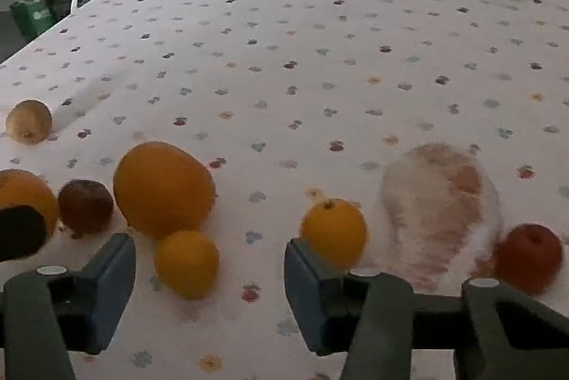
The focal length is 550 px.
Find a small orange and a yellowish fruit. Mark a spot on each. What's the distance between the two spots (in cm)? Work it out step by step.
Small orange: at (333, 226), depth ≈ 18.9 cm
Yellowish fruit: at (165, 192), depth ≈ 20.7 cm
Gap in the image plane ≈ 6.1 cm
Depth gap = 20.7 - 18.9 = 1.8 cm
Straight-line distance = √(gap in the image plane² + depth gap²) = √(6.1² + 1.8²) = 6.4 cm
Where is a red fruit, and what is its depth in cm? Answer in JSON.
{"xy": [530, 255], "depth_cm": 15.6}
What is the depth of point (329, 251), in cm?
18.8
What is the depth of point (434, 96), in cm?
26.5
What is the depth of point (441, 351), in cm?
15.4
